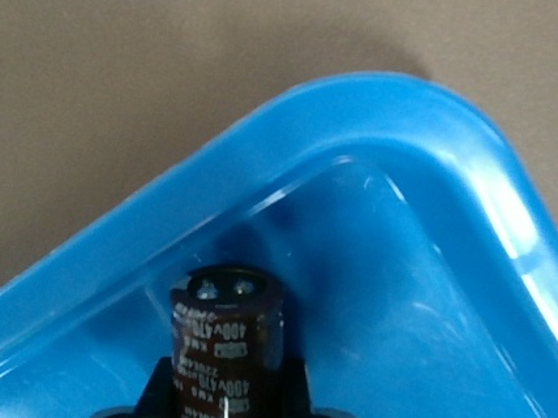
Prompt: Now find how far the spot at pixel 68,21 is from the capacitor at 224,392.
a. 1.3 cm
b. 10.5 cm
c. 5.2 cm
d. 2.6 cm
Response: b

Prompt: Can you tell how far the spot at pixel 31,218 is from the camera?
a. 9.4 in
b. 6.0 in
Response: b

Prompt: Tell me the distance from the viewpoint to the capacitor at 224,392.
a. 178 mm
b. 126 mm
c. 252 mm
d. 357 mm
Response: b

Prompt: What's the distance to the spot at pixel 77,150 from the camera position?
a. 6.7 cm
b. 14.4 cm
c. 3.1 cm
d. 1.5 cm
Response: b

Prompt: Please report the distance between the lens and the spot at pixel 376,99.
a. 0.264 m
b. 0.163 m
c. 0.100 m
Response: c

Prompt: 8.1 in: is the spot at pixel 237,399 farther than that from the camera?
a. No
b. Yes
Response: a

